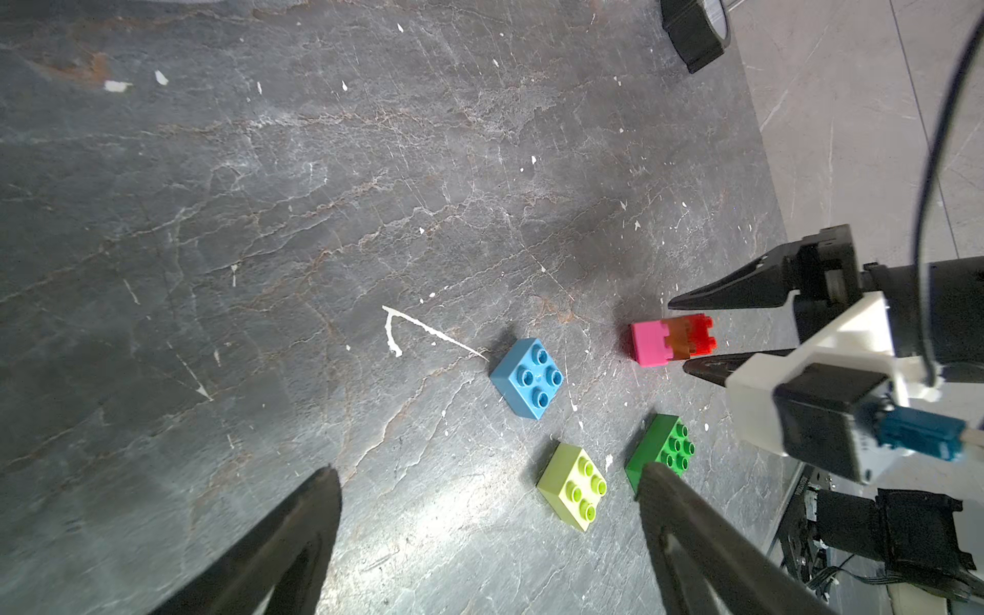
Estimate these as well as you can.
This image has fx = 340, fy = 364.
[INFO] width of the stem: 3.1 cm.
